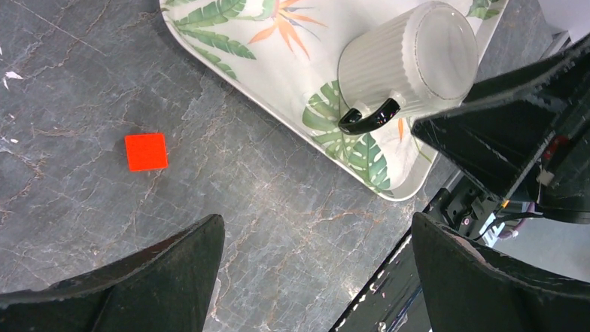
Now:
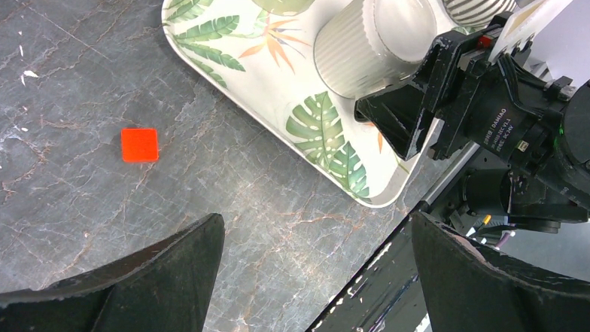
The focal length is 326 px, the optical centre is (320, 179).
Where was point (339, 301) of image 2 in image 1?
[362, 298]
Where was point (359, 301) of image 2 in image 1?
[381, 296]
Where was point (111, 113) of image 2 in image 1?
[110, 116]
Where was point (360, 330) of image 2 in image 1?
[383, 324]
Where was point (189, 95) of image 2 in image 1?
[195, 89]
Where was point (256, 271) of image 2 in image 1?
[277, 275]
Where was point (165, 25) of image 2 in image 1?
[164, 10]
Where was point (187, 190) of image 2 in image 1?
[201, 195]
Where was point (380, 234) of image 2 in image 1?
[401, 226]
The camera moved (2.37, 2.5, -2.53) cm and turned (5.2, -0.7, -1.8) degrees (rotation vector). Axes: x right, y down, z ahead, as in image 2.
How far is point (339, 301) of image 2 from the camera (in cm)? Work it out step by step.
In image 1: (362, 298)
Lens distortion: small
Corrected for the turn = (362, 298) rotated by (-5.2, 0.7, 1.8) degrees = (363, 334)
Disparity in y = 334 - 301 = 33 px
Pixels from centre = 334 - 179 = 155 px
Depth = (focal length * move down - pixels from centre * move ahead) / disparity = (326 * 2.5 - 155 * (-2.53)) / 33 = (815 - (-392.15)) / 33 = 1207.15 / 33 = 36.6 cm
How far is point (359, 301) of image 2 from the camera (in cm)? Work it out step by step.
In image 1: (381, 296)
Lens distortion: small
Corrected for the turn = (381, 296) rotated by (-5.2, 0.7, 1.8) degrees = (383, 333)
Disparity in y = 333 - 301 = 32 px
Pixels from centre = 333 - 179 = 154 px
Depth = (focal length * move down - pixels from centre * move ahead) / disparity = (326 * 2.5 - 154 * (-2.53)) / 32 = (815 - (-389.62)) / 32 = 1204.62 / 32 = 37.6 cm
